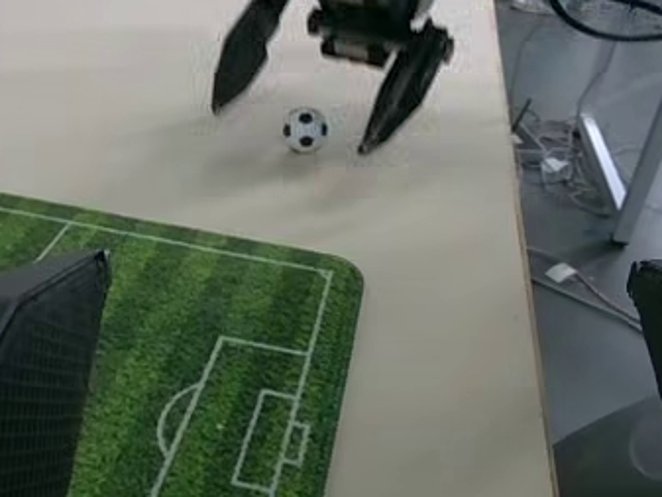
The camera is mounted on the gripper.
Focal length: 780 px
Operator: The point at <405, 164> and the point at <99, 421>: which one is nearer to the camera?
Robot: the point at <99, 421>
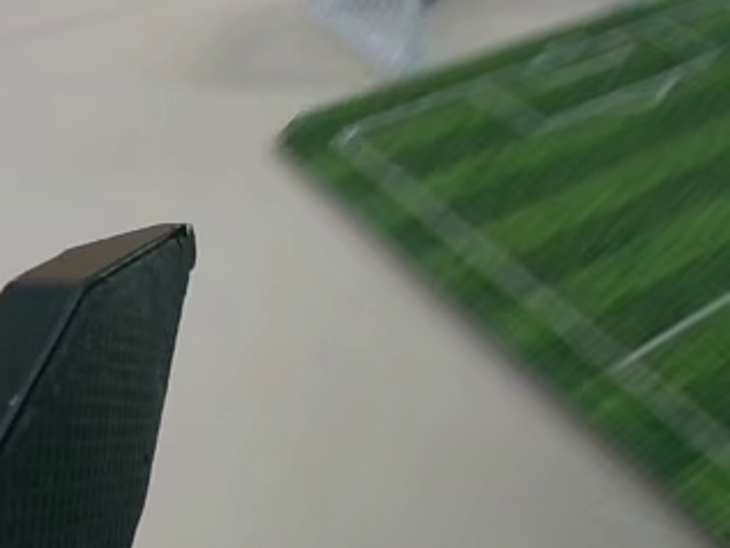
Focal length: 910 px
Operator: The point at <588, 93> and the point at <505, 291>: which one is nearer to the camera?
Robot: the point at <505, 291>
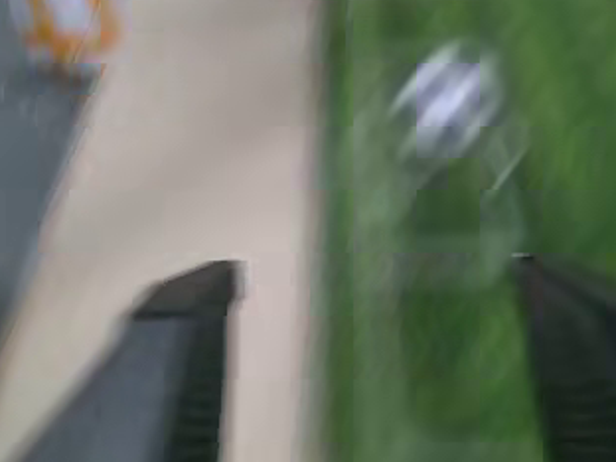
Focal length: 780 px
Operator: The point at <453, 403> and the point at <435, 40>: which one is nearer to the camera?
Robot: the point at <453, 403>
